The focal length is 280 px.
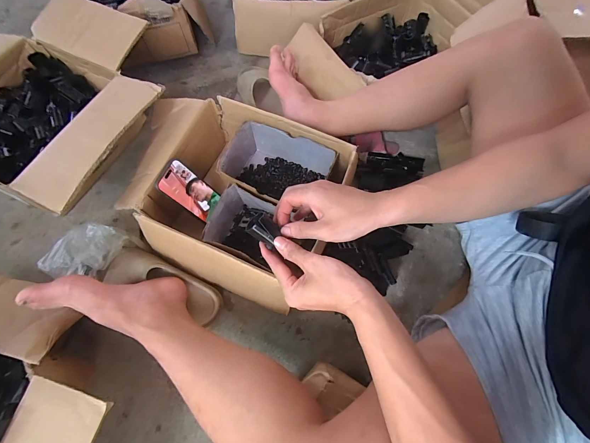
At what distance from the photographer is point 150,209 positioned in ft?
1.664

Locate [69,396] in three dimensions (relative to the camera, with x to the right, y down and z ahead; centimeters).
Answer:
(-29.0, 22.6, 36.0)

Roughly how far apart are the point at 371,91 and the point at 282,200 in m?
0.332

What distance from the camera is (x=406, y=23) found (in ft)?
2.550

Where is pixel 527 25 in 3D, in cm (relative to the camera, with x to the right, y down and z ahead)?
(35.5, -29.9, 43.1)

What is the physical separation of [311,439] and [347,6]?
88.5 cm

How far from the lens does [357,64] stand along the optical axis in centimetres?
73.3

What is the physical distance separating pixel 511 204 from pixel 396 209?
5.90 inches

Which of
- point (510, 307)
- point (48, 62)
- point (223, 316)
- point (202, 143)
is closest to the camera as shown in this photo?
point (510, 307)

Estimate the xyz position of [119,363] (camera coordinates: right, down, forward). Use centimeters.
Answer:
(-31.1, 25.1, 49.6)

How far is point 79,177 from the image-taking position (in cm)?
48.5

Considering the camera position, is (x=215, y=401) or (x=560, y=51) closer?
(x=215, y=401)

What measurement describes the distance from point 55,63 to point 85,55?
162 mm

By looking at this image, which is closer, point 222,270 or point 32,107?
point 222,270

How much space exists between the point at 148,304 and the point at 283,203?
0.945ft

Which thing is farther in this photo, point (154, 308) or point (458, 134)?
point (458, 134)

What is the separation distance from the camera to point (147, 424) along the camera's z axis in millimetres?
474

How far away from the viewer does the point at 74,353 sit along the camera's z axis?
0.514 metres

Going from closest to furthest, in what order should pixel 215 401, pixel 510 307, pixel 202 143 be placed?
pixel 215 401, pixel 510 307, pixel 202 143

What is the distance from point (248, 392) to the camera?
1.138 ft

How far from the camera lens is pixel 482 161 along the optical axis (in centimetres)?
34.2

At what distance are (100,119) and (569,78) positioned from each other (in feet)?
2.509

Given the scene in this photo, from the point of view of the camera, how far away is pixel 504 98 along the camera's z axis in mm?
437
